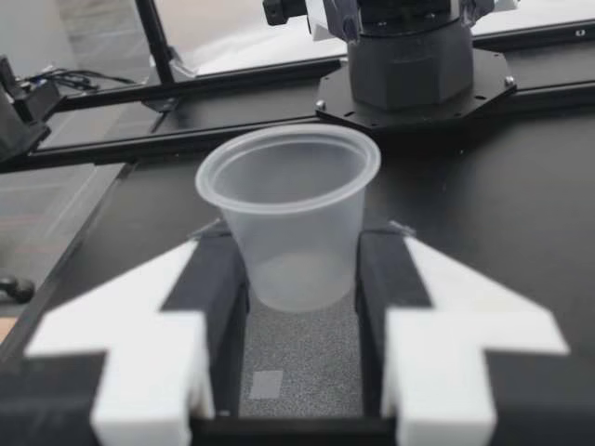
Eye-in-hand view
The range from the camera to the spot at pixel 170,111 is 30.3 inches.
The range from the camera to the spot at pixel 558,41 is 27.4 inches.
The range from the camera to the spot at pixel 106,297 is 3.0 inches.
The range from the camera to the spot at pixel 449,127 is 22.3 inches.
